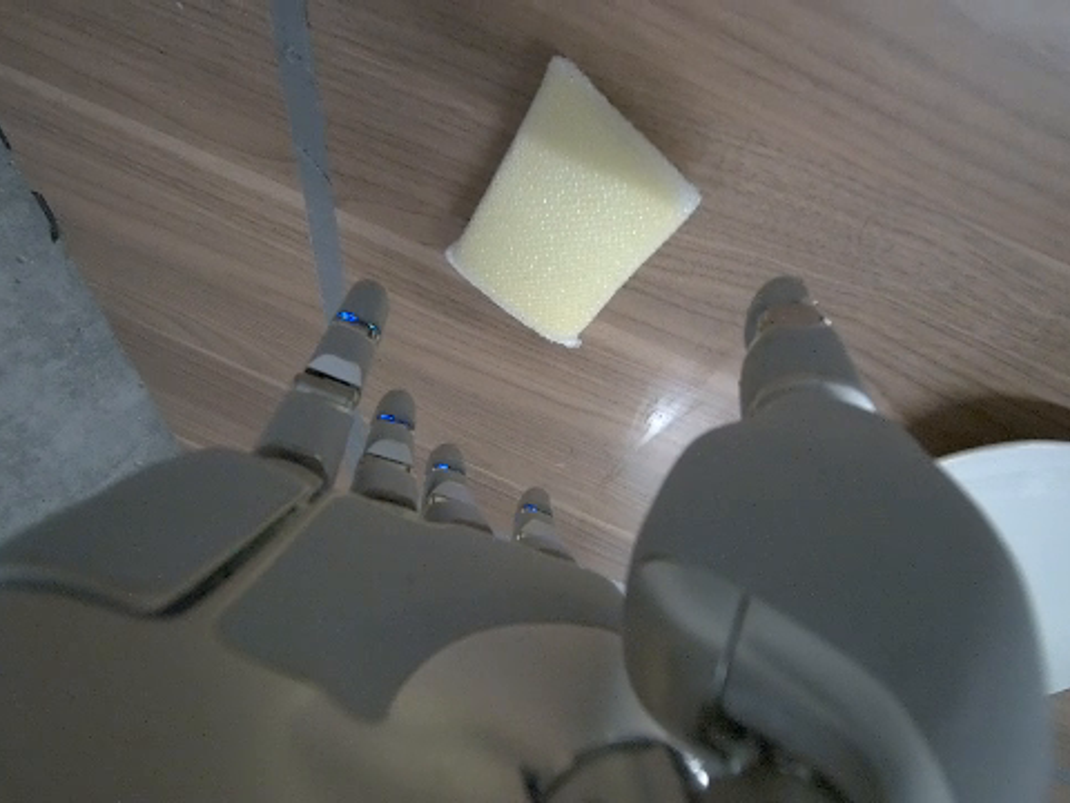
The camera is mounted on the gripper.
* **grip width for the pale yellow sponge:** 6.9 cm
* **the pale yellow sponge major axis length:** 9.8 cm
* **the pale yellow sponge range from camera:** 20.0 cm
